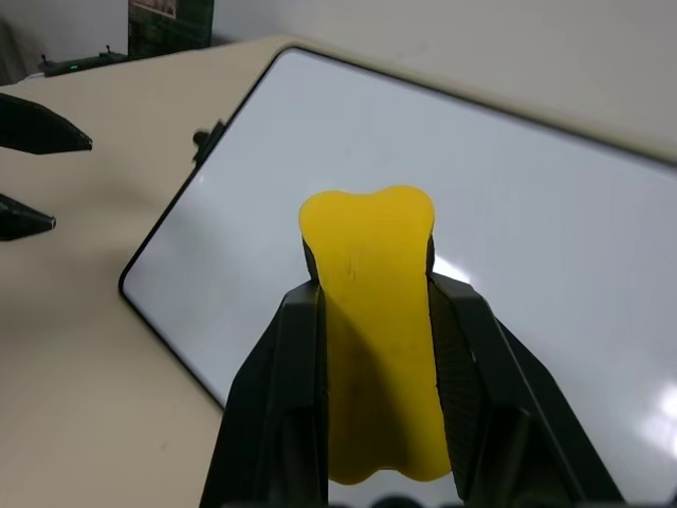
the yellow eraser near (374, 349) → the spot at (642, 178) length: 151mm
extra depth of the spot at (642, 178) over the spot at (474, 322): 94mm
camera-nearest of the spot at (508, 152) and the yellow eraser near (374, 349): the yellow eraser near (374, 349)
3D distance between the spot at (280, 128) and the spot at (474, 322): 209mm
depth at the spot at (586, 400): 154mm
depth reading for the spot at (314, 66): 259mm
